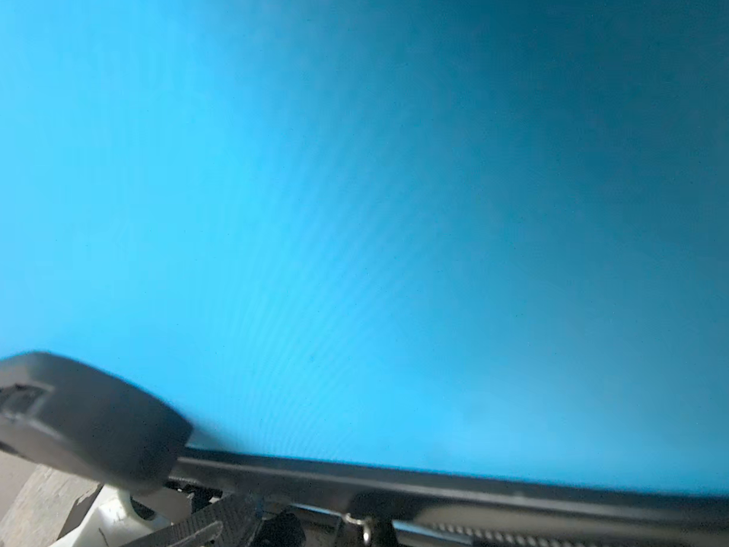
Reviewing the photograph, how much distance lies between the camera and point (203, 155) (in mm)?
42

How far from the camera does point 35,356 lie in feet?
0.232

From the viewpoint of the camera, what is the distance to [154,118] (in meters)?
0.041

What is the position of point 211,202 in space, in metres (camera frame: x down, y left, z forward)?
(-0.007, 0.017, 0.044)

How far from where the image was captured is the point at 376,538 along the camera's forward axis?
78 mm

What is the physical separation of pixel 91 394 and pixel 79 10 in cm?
5.6

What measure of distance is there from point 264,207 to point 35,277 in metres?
0.040

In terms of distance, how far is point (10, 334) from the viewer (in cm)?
7.1

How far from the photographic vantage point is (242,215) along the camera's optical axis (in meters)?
0.044

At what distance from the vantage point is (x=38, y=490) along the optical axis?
473mm

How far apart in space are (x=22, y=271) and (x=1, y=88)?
26 millimetres

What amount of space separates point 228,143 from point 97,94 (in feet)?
0.046

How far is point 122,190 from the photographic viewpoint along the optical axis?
0.045 m

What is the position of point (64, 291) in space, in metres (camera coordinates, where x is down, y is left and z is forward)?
(0.002, 0.044, 0.058)

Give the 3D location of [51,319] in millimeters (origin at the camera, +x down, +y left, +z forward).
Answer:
(7, 52, 64)

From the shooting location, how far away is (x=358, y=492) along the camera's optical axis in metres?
0.079

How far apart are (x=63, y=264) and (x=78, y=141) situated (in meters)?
0.019
